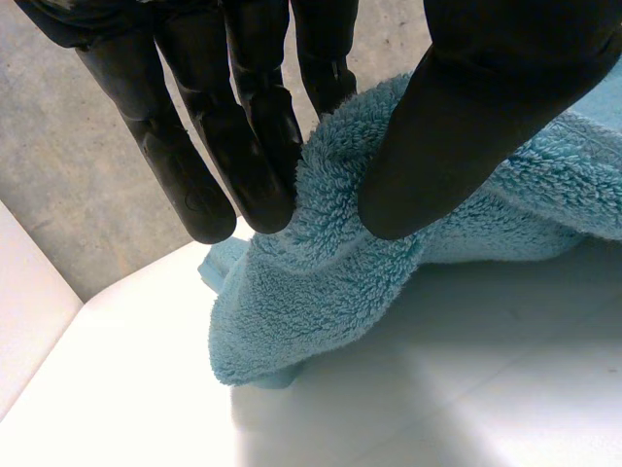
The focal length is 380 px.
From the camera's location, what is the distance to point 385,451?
164 millimetres

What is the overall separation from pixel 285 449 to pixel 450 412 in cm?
8.3

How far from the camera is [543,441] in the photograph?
0.453ft

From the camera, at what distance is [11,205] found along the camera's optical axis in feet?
1.907

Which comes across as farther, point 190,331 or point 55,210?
point 55,210

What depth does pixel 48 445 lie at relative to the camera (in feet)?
0.960

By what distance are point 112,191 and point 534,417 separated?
0.635 metres

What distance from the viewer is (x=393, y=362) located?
0.206 meters

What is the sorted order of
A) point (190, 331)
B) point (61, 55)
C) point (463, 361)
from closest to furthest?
point (463, 361), point (190, 331), point (61, 55)

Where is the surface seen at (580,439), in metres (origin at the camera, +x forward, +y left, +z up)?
(0.133, -0.095, -0.071)

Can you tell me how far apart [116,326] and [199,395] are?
25.2 centimetres

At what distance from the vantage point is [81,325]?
20.76 inches

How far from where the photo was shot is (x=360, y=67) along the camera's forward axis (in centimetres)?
65.8

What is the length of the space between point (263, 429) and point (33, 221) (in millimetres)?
578

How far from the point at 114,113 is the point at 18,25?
155 mm

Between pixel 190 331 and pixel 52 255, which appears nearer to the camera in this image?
pixel 190 331

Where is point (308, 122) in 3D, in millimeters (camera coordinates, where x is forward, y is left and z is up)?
(661, 6, 199)

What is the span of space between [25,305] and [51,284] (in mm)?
83

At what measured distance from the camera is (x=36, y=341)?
0.476 m

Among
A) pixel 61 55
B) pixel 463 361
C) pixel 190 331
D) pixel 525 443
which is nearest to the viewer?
pixel 525 443

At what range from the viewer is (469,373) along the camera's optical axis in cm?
17.7

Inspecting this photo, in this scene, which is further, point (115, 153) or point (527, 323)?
point (115, 153)

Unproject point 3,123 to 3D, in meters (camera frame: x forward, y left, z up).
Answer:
(0.550, 0.448, 0.165)
